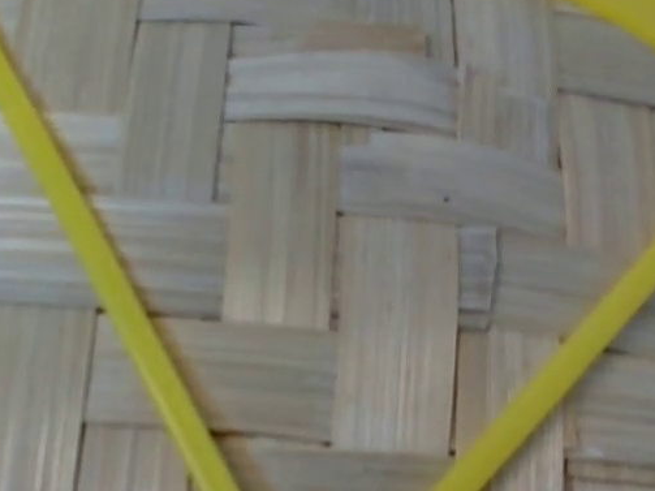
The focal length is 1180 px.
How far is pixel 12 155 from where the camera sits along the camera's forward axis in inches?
4.82

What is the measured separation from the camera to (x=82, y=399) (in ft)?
0.372

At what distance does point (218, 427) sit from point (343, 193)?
29 mm

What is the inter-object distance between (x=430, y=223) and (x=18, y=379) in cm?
4.5

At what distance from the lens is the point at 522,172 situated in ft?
0.425

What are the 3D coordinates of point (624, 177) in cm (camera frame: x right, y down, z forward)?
(3.2, -0.7, 13.1)

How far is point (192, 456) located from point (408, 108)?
4.5 centimetres

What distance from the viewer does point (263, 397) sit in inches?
4.49

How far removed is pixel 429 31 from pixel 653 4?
2.7cm

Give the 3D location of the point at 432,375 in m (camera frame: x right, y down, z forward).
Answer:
(0.010, 0.013, 0.116)

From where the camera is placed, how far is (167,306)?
0.118 m

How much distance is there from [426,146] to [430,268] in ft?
0.049

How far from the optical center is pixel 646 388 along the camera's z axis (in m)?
0.120

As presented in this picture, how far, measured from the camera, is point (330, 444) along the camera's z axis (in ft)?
0.370

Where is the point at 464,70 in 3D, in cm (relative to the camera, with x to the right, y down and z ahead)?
(1.5, -1.9, 13.4)

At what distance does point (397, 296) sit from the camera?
0.120 metres

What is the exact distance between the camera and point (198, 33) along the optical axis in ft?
0.433
